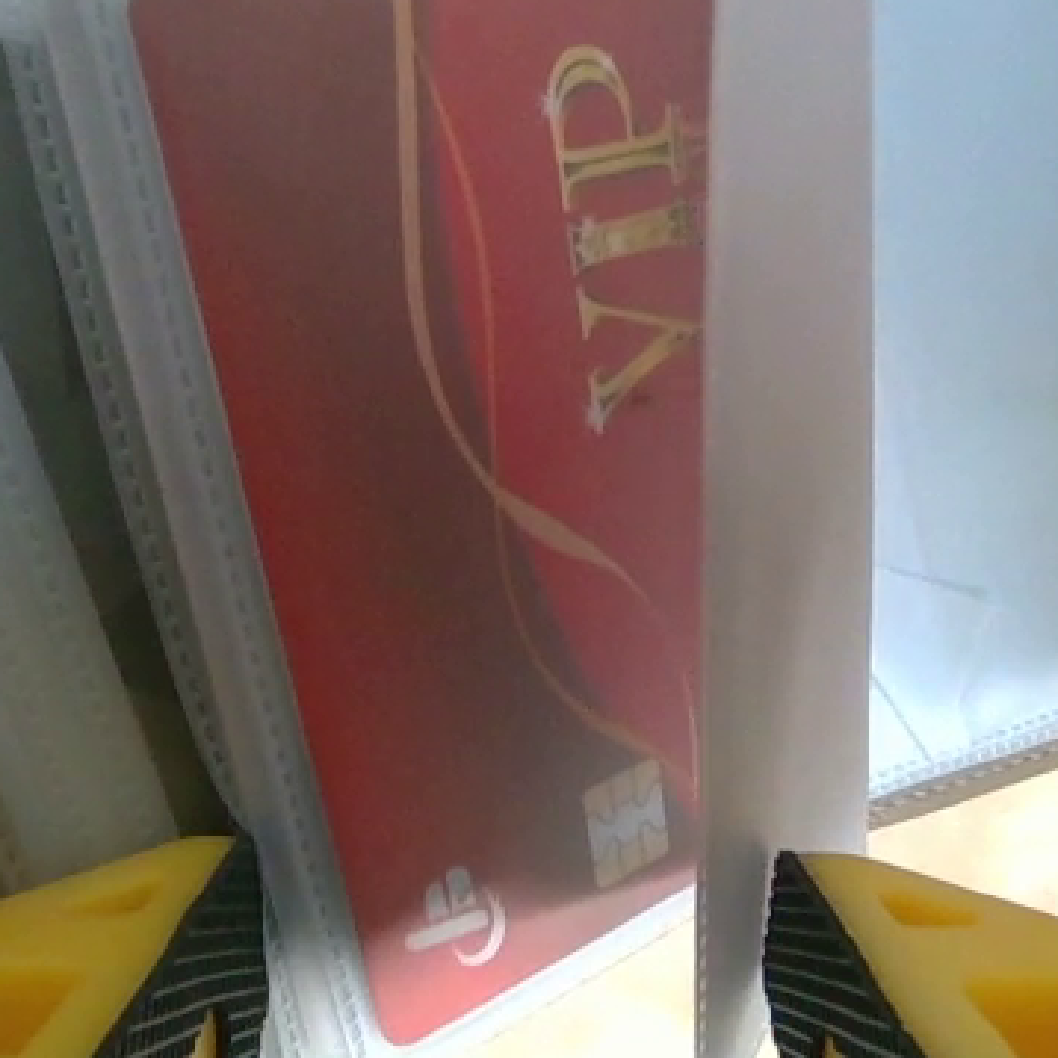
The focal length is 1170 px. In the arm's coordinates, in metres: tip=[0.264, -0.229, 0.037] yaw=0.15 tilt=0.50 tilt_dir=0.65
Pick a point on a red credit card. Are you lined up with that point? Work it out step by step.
Red credit card: at (432, 143)
Going straight down, the gripper lands at: (485, 855)
Offset right in the image ≈ -0.006 m
Offset up in the image ≈ 0.059 m
Image right, in the arm's axes = (cos(yaw), sin(yaw)) = (cos(0.15), sin(0.15)) = (0.989, 0.149)
Image up, in the arm's axes = (-sin(yaw), cos(yaw)) = (-0.149, 0.989)
Move = offset right × image right + offset up × image up = -0.006 × (0.989, 0.149) + 0.059 × (-0.149, 0.989) = (-0.015, 0.057) m
New position = tip + move = (0.264, -0.229) + (-0.015, 0.057) = (0.249, -0.172) m
Distance to move = √((-0.015)² + 0.057²) = 0.059 m
Lined up (within 0.02 m)? 0.059 ≥ 0.02, so no
